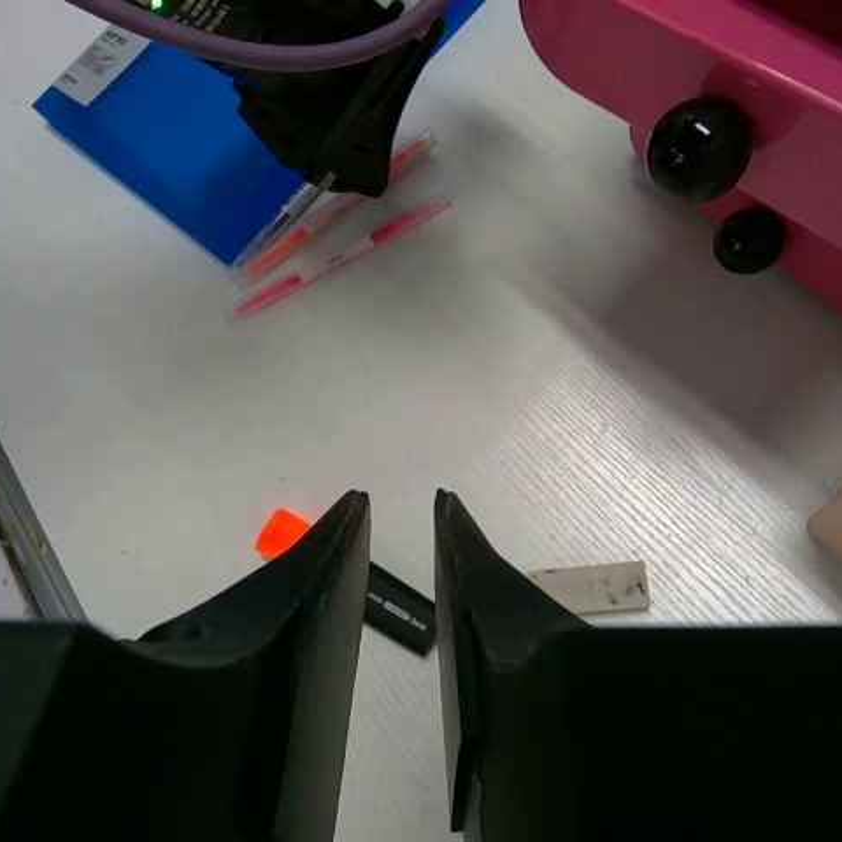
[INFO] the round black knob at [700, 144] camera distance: 20.0 centimetres
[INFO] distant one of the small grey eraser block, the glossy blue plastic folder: the glossy blue plastic folder
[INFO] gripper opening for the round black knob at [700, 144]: 2.9 centimetres
